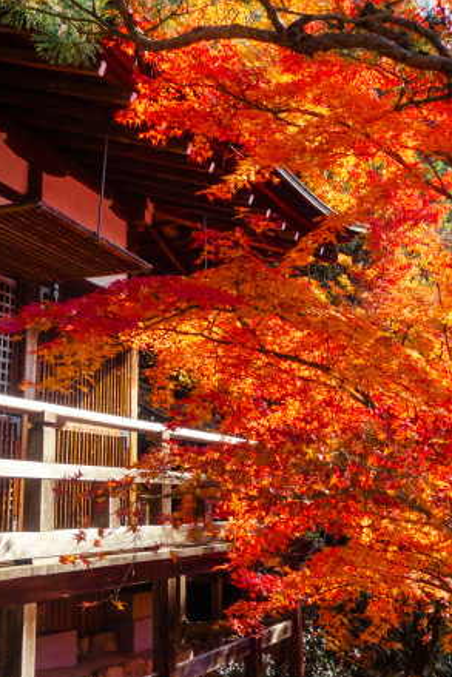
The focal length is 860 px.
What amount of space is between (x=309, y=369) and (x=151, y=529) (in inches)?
101

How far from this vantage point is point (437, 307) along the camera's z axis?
443 inches

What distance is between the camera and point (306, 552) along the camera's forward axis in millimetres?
13798

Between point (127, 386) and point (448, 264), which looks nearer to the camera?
point (127, 386)

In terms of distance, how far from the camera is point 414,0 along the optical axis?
6.95m

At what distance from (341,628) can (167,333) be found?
6957 mm

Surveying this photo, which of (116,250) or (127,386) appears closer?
(116,250)

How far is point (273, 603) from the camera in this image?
1080cm

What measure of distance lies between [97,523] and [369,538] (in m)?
2.83

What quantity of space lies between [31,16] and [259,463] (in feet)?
12.9

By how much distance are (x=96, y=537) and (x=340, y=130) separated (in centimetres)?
447

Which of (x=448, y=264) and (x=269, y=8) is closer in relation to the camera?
(x=269, y=8)

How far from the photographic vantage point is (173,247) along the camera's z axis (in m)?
12.4

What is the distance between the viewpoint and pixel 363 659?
14.7m

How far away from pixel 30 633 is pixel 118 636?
179 inches

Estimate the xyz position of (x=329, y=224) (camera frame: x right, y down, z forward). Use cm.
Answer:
(118, -130, 976)

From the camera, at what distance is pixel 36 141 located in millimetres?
8256

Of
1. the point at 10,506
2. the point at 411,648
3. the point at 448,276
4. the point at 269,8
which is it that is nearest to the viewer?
the point at 269,8

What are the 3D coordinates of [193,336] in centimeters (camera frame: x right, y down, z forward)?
(-34, -3, 939)

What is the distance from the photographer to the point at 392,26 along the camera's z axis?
6532 mm

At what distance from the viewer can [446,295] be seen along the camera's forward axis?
1118cm

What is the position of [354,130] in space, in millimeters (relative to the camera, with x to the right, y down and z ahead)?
(1273, -2073, 8396)

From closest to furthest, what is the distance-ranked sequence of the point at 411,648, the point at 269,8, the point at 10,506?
the point at 269,8
the point at 10,506
the point at 411,648
